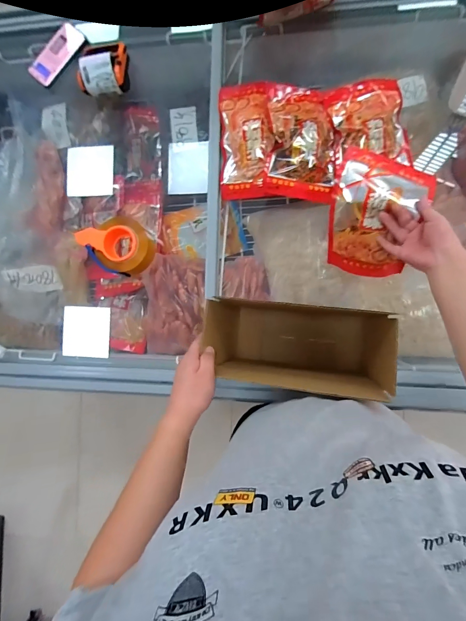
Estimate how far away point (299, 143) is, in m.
0.674
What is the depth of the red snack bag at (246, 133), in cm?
73.3
